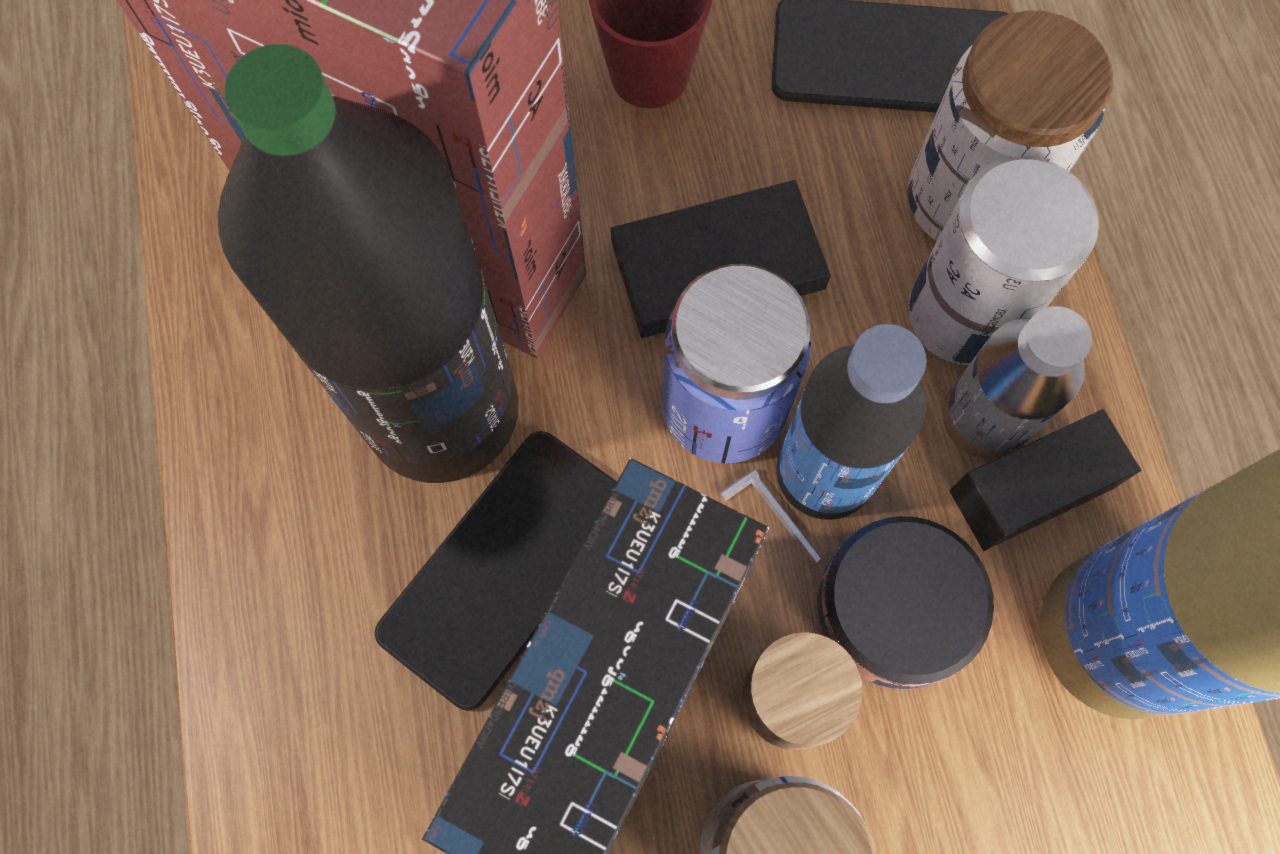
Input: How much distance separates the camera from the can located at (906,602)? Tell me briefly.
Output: 589 mm.
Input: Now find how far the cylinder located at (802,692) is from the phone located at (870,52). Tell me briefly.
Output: Roughly 393 mm in a straight line.
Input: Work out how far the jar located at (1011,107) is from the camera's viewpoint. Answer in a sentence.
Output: I'd estimate 565 mm.
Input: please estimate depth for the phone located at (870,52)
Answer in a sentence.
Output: It's roughly 717 mm from the lens.
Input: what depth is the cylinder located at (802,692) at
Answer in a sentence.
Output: I'd say 558 mm.
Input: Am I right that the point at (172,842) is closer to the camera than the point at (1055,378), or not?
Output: no
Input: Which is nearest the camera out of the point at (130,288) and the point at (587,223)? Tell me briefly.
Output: The point at (587,223), I think.
